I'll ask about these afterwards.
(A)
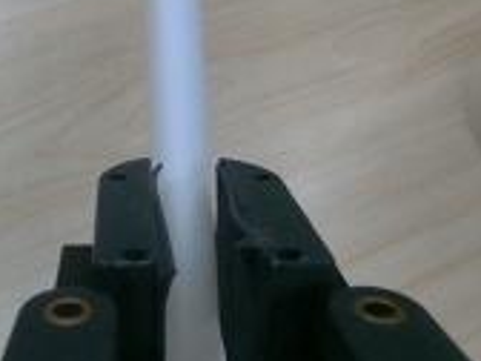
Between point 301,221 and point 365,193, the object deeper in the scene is point 365,193.
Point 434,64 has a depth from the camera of 21.3 centimeters.
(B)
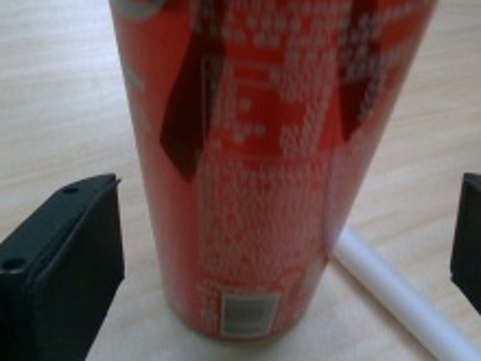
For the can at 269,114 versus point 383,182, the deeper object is point 383,182.
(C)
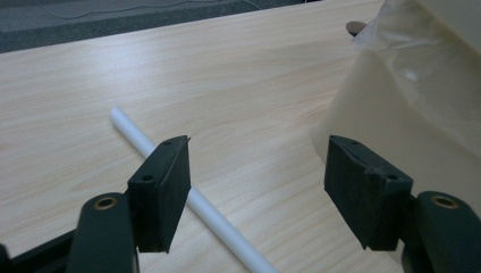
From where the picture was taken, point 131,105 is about 22.5 centimeters away.
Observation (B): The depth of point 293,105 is 7.3 centimeters.
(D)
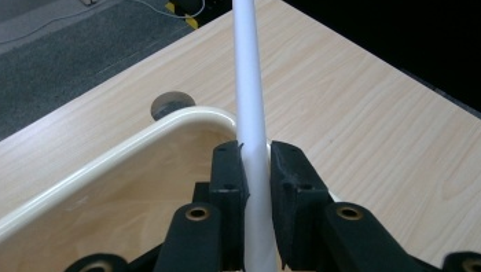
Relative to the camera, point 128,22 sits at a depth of 137.8 centimeters.
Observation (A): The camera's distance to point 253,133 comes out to 18.5 centimeters.
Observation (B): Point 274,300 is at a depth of 13.1 centimeters.
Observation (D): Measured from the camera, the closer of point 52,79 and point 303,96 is point 303,96.
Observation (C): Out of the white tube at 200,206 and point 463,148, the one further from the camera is the white tube at 200,206.
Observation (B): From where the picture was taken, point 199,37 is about 6.7 centimeters away.
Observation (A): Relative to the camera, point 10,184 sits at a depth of 16.0 centimeters.
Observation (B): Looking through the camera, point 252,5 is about 6.1 centimeters away.
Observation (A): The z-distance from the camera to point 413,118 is 20.0 centimeters.
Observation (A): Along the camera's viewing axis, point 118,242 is 8.2 centimeters out.
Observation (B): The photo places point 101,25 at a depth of 26.1 centimeters.
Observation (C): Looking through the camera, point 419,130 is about 13.1 centimeters away.
